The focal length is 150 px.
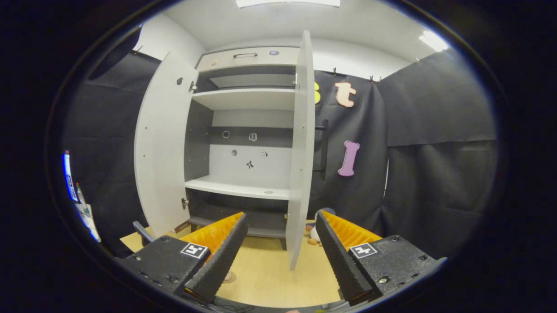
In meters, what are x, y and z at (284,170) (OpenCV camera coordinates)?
(0.034, 0.093, 0.827)

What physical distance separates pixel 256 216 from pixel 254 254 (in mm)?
246

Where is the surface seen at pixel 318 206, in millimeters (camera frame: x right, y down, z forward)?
(317, 451, 1061)

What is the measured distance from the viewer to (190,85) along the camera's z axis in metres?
0.47

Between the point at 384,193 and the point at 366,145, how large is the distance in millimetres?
515

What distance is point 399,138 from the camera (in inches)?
32.04

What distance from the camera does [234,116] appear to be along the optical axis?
0.80 m

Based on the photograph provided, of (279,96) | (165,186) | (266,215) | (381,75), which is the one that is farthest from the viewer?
(381,75)

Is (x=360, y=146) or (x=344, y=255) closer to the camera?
(x=344, y=255)

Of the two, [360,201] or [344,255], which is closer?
[344,255]

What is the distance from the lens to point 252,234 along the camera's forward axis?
559 millimetres

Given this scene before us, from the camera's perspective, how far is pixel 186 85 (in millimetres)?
445

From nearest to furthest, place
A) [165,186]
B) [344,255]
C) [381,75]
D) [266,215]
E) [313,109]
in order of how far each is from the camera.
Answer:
[344,255], [313,109], [165,186], [266,215], [381,75]

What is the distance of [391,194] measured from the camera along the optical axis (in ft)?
2.88

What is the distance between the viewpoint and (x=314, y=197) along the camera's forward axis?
3.484ft

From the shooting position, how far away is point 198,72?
0.49 m

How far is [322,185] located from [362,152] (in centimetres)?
44.2

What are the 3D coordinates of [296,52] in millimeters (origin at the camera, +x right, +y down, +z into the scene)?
(79, -542, 497)

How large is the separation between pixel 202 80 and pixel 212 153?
0.48 m

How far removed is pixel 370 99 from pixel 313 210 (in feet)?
3.89

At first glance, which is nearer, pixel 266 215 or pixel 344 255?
pixel 344 255

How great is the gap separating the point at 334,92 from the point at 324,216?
1.20 m

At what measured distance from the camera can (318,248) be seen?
61.2cm
